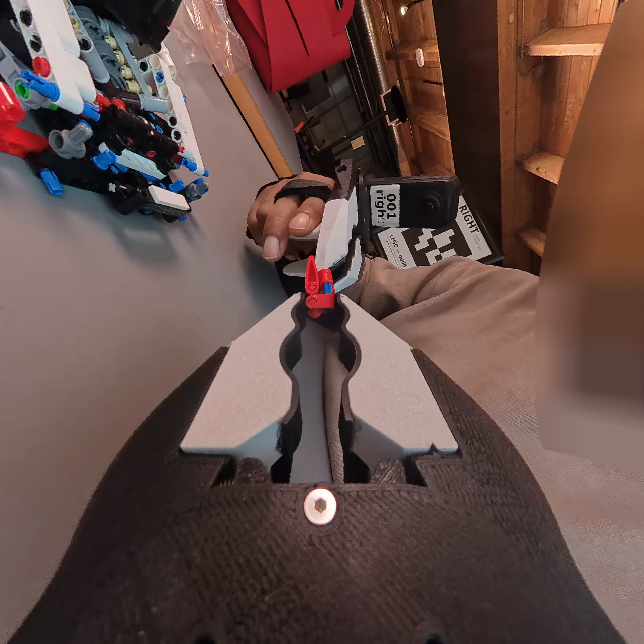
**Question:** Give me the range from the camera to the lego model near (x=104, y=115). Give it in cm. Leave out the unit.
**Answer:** 12.3

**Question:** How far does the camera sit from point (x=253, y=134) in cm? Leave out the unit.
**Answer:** 53.6

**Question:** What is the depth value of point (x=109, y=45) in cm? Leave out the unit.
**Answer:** 13.6

